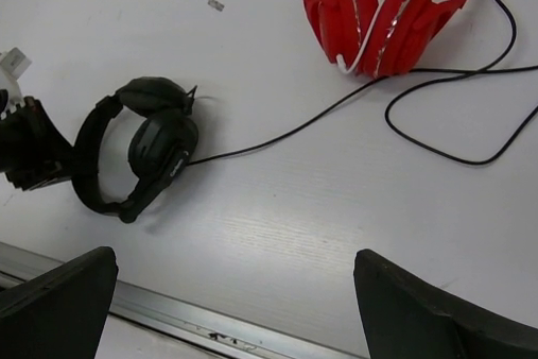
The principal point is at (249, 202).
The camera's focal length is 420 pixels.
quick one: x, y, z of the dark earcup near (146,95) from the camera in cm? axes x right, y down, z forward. (-11.7, -12.4, 47.7)
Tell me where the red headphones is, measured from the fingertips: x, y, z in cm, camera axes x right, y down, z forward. (14.7, -18.1, 21.8)
